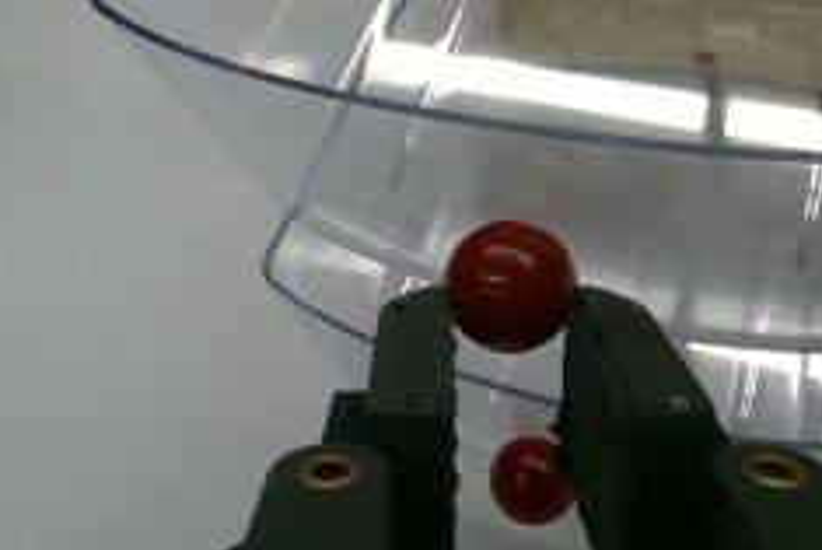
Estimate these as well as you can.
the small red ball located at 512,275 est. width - 19 mm
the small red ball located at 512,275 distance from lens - 109 mm
